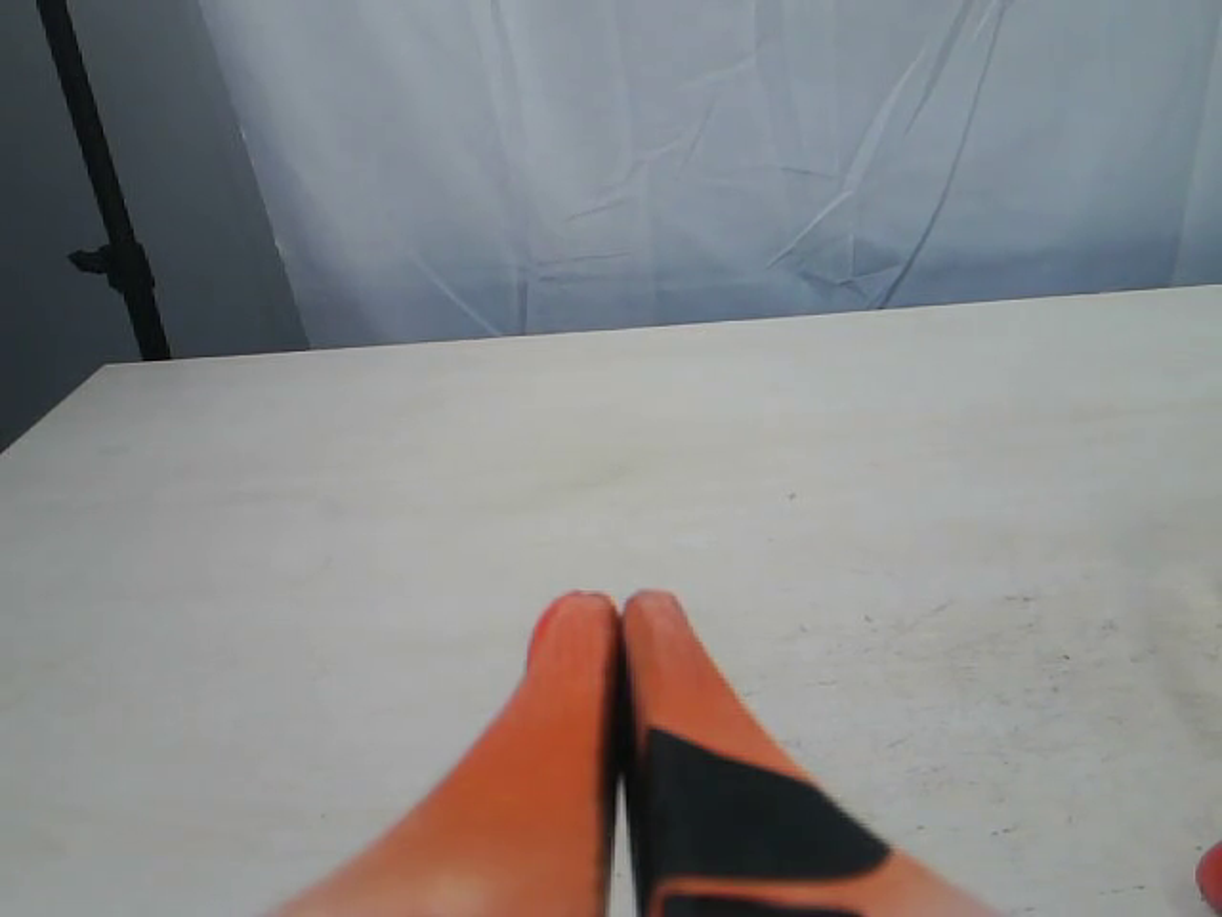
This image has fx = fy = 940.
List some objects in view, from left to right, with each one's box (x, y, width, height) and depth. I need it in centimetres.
black metal stand: [36, 0, 136, 361]; 68.3 cm
white plastic sheet: [200, 0, 1022, 346]; 67.0 cm

